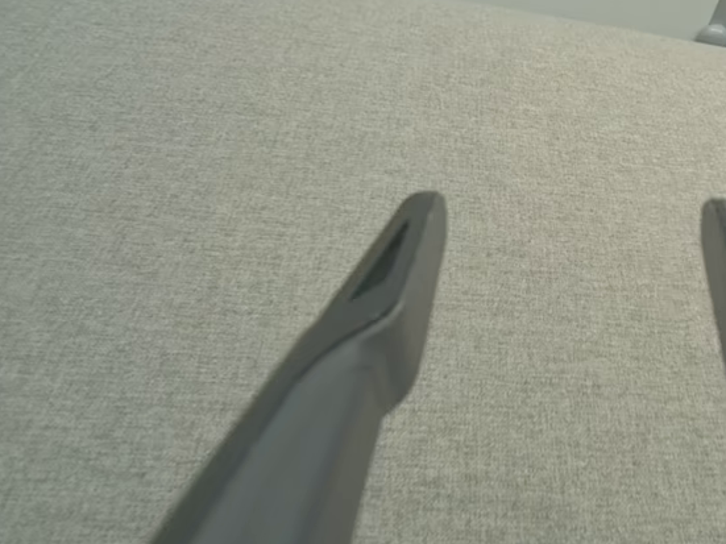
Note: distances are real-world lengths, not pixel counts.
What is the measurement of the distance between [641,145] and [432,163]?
9.9 cm

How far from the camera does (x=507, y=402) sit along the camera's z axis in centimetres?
19.8

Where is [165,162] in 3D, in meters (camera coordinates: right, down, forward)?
(-0.071, -0.042, 0.263)

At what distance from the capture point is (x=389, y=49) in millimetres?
322

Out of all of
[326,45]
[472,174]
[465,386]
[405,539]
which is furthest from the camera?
[326,45]

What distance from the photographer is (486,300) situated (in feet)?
0.72

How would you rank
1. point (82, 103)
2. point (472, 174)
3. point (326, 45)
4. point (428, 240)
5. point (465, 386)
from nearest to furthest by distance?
point (428, 240) → point (465, 386) → point (472, 174) → point (82, 103) → point (326, 45)

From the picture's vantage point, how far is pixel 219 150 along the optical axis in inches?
10.48

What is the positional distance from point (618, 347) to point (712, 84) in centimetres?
20.4

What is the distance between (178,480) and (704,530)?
0.467ft

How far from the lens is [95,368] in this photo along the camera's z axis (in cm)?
21.1

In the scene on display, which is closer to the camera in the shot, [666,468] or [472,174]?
[666,468]

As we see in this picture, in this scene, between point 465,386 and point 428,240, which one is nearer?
point 428,240

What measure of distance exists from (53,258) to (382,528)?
0.14 meters

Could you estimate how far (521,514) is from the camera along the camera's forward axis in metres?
0.18

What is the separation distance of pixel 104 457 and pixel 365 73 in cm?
18.8

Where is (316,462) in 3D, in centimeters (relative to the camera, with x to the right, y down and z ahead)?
(-0.4, 1.9, 7.0)

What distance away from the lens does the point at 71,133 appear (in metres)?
0.27

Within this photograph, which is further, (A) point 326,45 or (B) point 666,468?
(A) point 326,45

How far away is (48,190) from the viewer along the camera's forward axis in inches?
10.06

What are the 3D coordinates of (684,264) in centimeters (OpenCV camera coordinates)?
(12.1, -0.1, 22.8)

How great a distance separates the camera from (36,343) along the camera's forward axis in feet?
0.71

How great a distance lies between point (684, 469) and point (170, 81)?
25.2 cm
